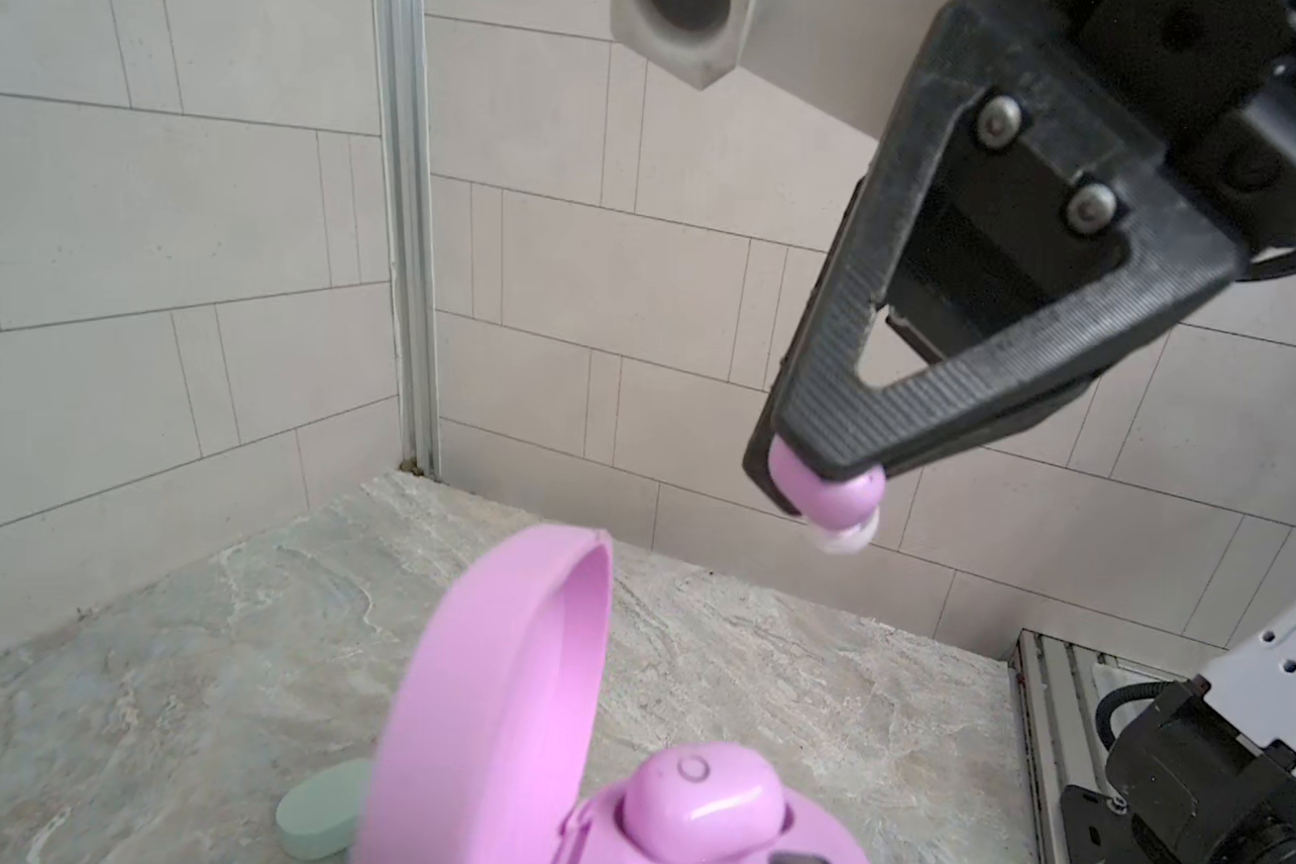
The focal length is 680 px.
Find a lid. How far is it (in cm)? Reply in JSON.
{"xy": [483, 740], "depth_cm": 6.2}
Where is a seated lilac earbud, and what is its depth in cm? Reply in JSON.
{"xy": [706, 790], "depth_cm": 8.4}
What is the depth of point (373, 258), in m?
0.720
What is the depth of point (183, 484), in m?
0.597
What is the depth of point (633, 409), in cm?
74.6
